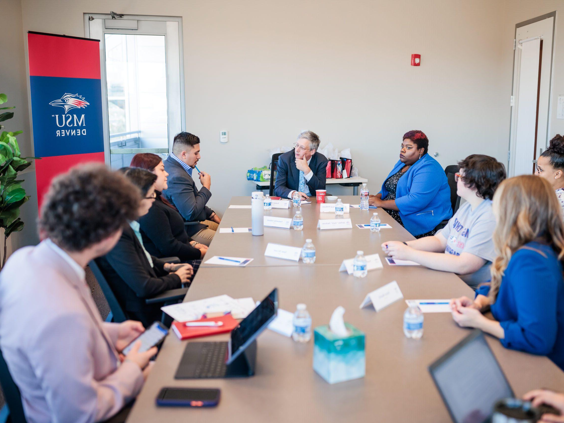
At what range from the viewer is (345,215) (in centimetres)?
386

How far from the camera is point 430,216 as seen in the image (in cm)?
405

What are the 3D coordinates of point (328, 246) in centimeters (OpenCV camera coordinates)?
(27, 20, 289)

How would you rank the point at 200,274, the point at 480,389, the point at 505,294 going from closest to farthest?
1. the point at 480,389
2. the point at 505,294
3. the point at 200,274

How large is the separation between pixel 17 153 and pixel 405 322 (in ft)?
10.8

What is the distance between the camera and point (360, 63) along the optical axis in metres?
6.00

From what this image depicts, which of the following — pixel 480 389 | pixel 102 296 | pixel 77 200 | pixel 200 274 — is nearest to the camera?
pixel 480 389

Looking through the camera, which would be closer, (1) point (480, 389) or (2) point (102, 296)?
(1) point (480, 389)

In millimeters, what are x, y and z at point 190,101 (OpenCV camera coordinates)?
(-1069, -1286, 5824)

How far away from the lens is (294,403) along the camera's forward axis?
132 centimetres

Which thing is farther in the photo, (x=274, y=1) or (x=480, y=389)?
(x=274, y=1)

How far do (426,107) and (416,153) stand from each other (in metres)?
2.33

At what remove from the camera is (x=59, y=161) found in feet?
15.6

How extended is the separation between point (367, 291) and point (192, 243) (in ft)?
5.83

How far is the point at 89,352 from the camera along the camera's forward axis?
128 cm

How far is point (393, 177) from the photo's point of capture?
4.38m

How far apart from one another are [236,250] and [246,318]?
1.25 m

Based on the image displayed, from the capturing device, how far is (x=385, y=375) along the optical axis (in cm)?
145

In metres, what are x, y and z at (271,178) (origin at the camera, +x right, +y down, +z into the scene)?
(-0.11, -0.34, 5.10)

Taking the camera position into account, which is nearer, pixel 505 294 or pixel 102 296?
pixel 505 294

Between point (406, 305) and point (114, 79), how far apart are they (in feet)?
16.0

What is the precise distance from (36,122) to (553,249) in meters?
4.42

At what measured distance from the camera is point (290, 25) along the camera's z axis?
19.1 feet
